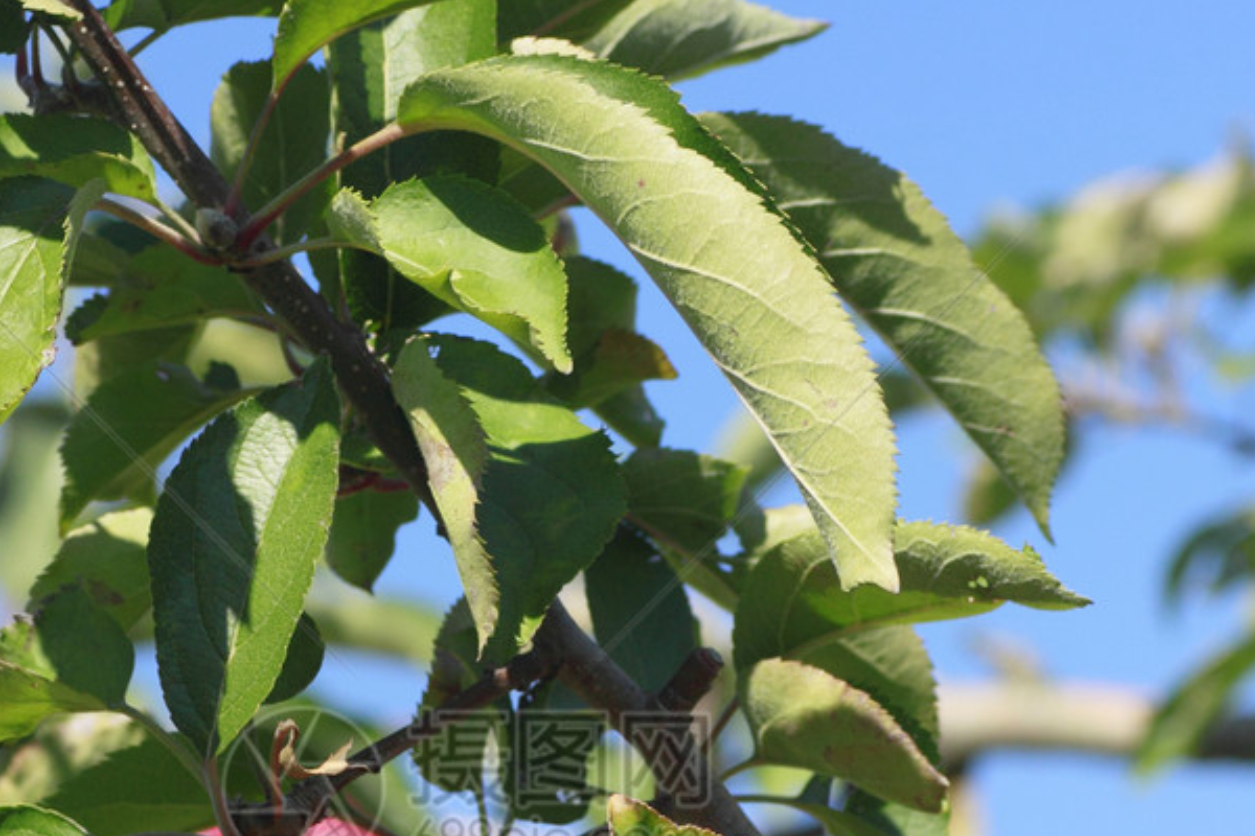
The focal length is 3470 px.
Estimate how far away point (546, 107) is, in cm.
51.5
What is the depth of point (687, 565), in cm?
62.1
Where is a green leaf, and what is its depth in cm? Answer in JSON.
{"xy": [703, 268], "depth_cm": 50.3}
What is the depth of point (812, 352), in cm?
49.8
